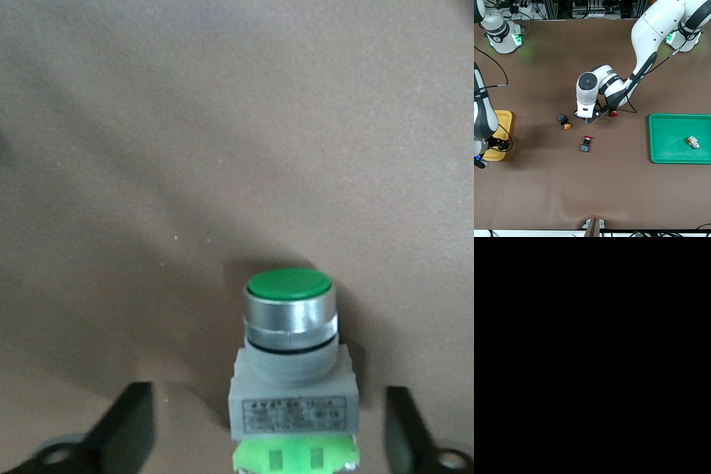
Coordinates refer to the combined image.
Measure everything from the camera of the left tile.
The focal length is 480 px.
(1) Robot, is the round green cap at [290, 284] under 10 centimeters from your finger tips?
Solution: yes
